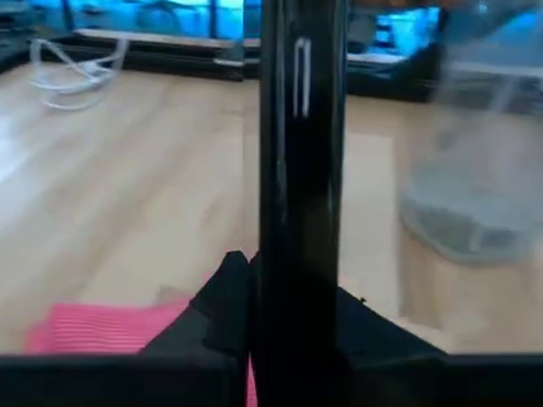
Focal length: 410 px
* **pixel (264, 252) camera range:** 2.5 inches
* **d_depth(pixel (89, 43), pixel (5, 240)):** 12.6 inches
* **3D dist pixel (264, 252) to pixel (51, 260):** 9.6 inches
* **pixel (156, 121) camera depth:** 17.3 inches
